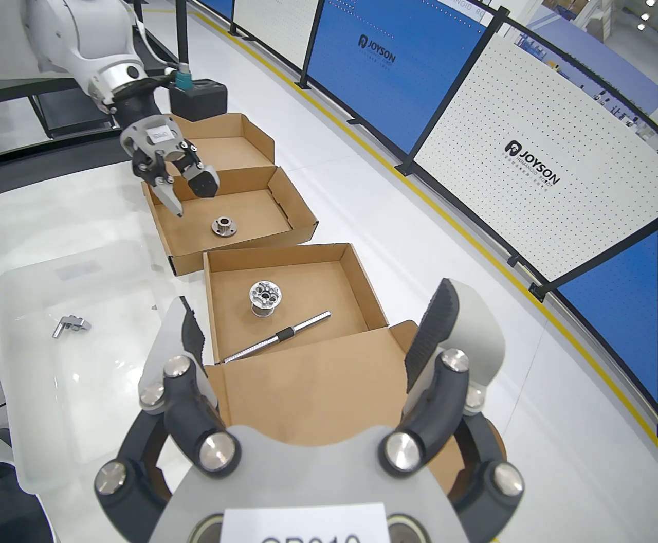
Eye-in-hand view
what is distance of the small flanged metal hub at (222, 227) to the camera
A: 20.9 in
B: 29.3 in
A
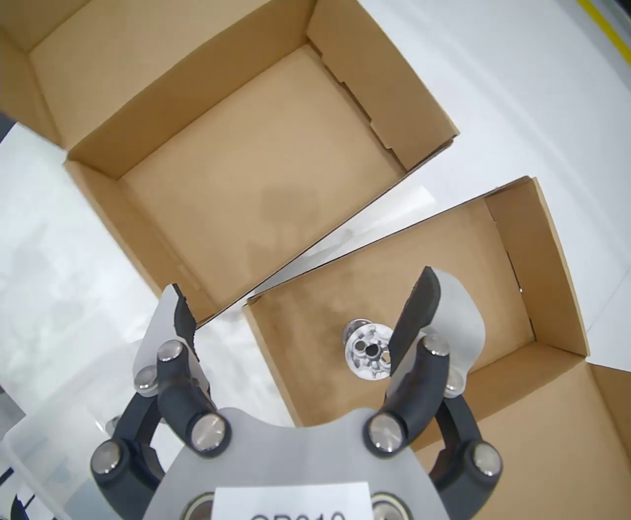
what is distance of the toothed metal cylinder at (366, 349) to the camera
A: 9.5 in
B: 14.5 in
A
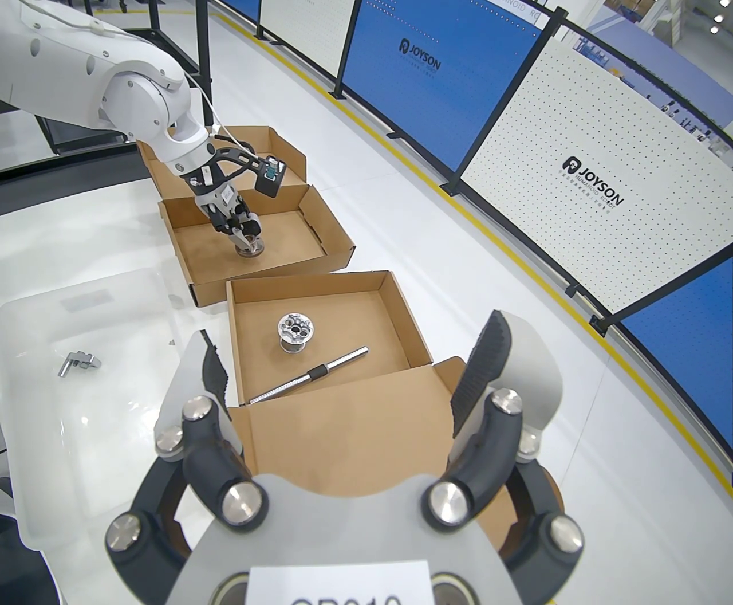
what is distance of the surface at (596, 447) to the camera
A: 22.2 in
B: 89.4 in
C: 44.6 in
C
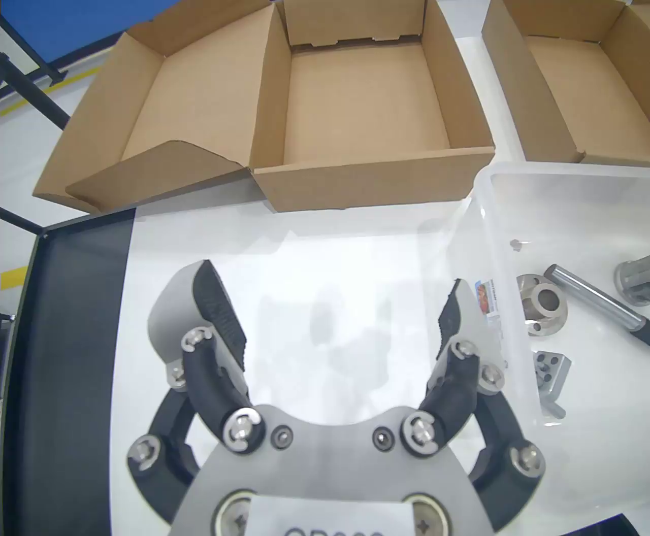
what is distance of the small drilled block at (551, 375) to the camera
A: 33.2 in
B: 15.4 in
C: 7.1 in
C
